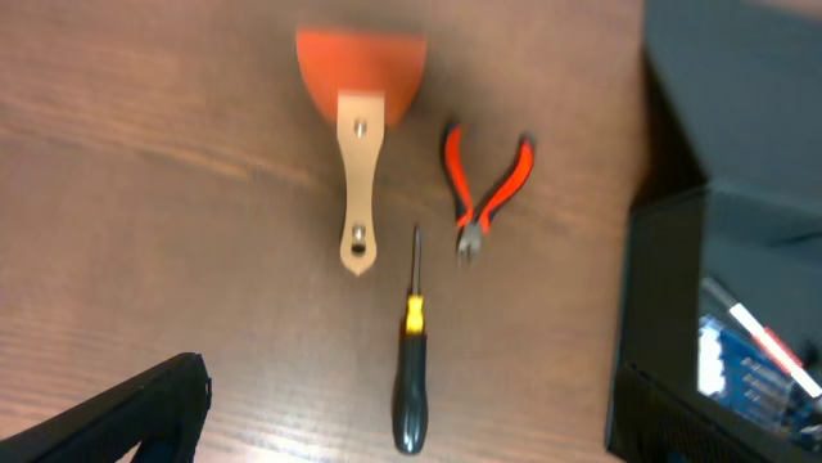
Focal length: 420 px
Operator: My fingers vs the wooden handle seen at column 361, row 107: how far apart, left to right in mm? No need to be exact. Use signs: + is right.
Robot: -38
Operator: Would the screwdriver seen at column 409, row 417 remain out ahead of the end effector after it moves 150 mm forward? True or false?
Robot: false
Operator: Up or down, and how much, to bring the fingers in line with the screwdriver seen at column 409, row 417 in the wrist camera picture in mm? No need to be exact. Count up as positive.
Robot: -152
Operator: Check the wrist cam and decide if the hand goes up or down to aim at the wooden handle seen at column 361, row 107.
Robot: up
